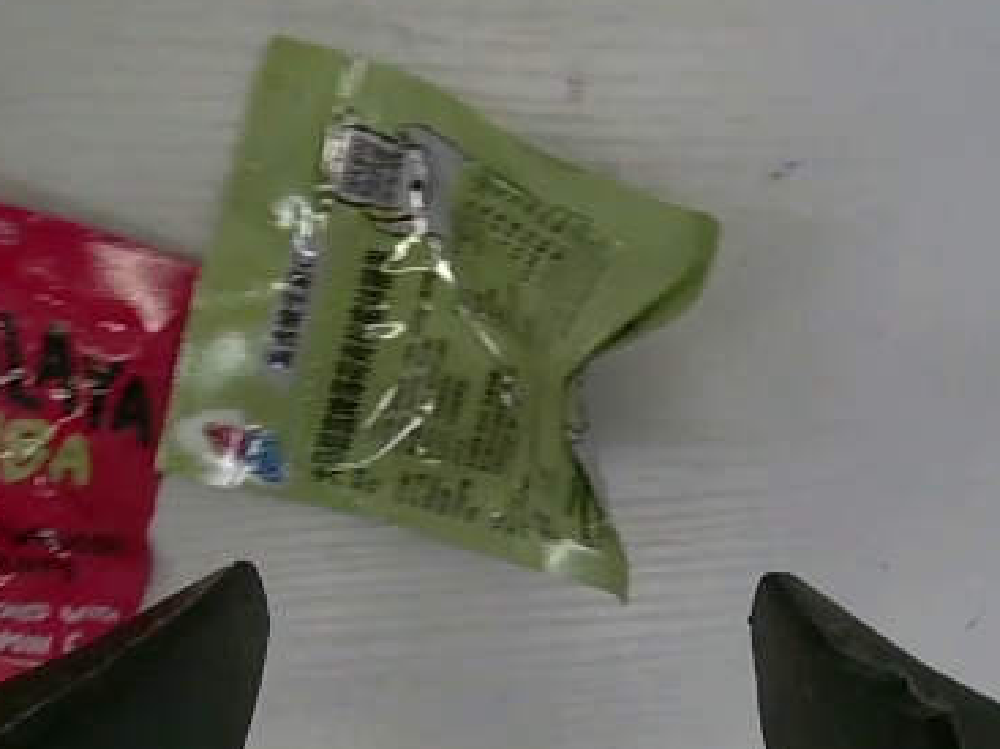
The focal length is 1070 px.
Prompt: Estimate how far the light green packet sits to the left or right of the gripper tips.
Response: 0.021 m to the left.

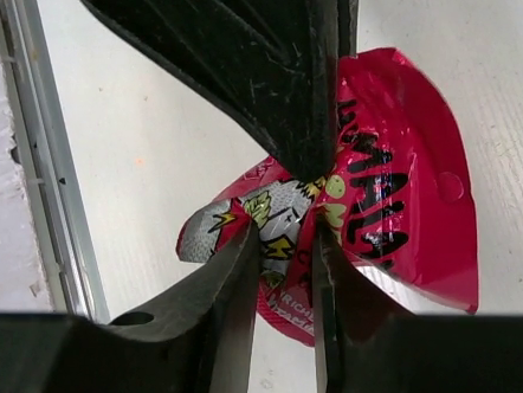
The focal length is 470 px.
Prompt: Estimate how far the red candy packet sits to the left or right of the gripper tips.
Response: 0.030 m to the right.

